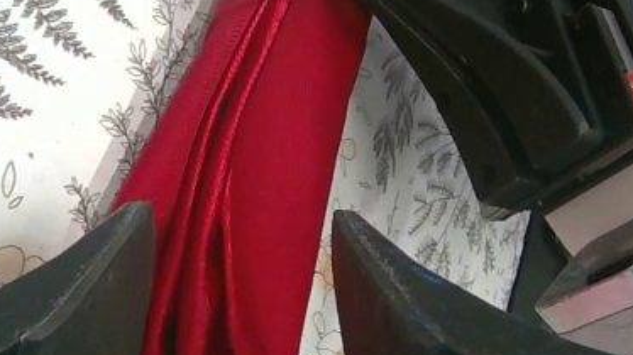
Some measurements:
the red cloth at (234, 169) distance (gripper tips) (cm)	6.3
